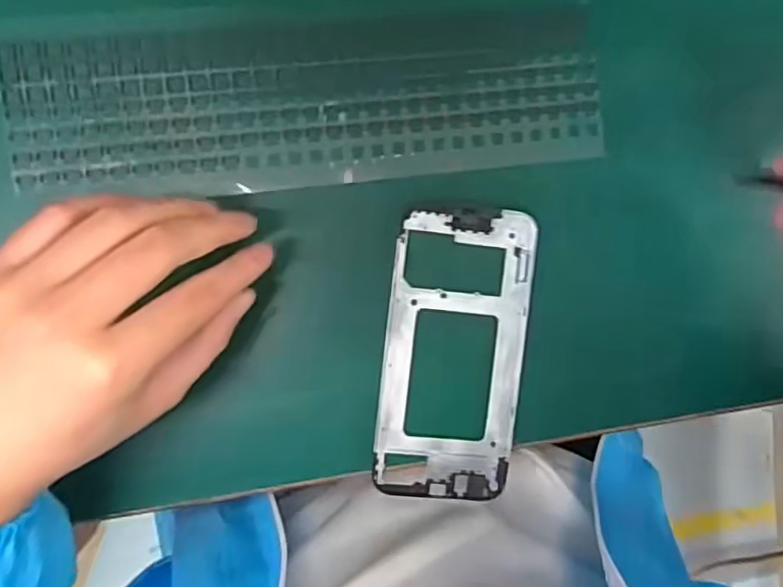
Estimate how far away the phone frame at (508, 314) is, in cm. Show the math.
Endpoints: (470, 210), (436, 499)
Real span ≈ 15.9 cm
Apparent span = √((470 − 436)² + (499 − 210)²) = 291 px
Focal length ≈ 610 px
Depth = focal length × real span / apparent span = 610 × 15.9 / 291 = 33.3 cm
